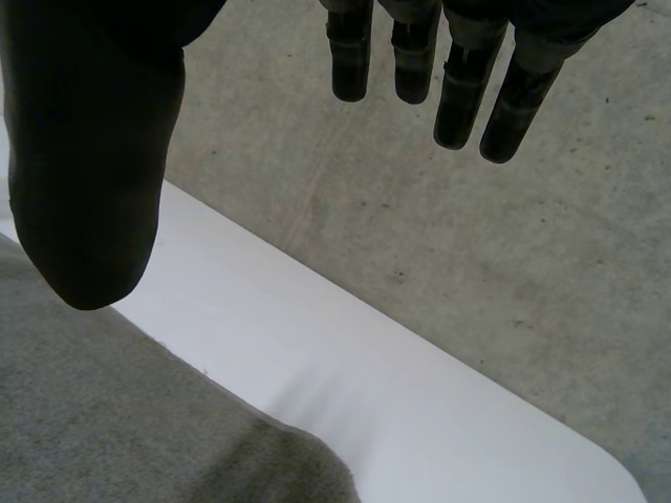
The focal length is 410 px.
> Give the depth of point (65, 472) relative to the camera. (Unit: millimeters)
It's about 247 mm away.
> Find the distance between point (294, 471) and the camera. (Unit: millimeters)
It's roughly 329 mm from the lens.
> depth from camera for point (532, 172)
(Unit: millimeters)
It's 611 mm away.
